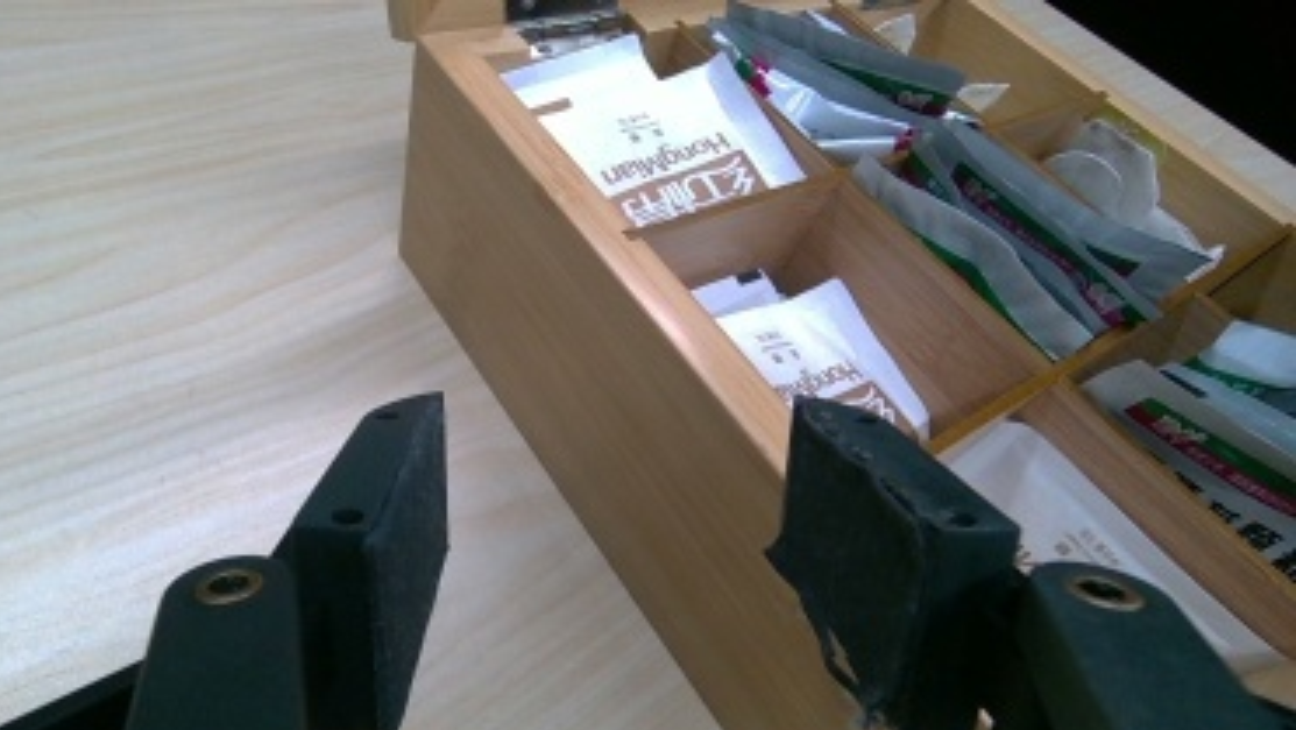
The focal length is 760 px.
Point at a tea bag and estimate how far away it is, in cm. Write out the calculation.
Location: (972, 253)
Opposite edges: (875, 162), (1077, 346)
Span in the image = sqrt((1077 - 875)^2 + (346 - 162)^2) = 273 px
Real span ≈ 6.3 cm
Distance = focal length * real span / span in the image = 760 * 6.3 / 273 = 17.5 cm
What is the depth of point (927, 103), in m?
0.213
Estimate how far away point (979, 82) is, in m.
0.282
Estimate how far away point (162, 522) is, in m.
0.180
